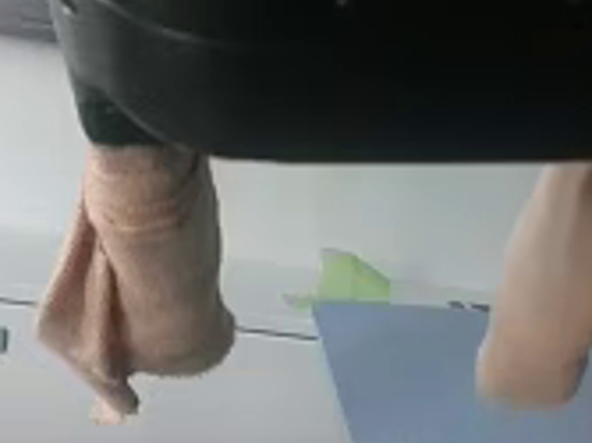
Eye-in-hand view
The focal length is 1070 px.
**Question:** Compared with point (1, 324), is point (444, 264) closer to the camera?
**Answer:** No

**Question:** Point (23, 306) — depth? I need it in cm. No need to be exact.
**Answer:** 114

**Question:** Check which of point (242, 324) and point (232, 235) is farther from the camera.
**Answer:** point (232, 235)

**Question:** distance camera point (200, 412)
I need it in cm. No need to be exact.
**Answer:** 119

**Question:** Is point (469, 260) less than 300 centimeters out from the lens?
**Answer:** Yes

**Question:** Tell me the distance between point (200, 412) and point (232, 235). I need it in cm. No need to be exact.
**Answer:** 30

